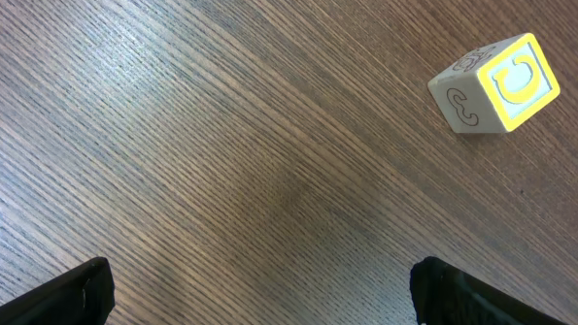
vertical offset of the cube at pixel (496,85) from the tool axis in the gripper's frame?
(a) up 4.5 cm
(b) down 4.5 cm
a
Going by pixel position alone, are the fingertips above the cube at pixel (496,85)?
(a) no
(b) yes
a
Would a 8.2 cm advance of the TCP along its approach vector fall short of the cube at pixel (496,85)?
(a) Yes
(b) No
b
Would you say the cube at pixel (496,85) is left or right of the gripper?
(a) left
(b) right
b
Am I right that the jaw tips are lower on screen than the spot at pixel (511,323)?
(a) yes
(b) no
b
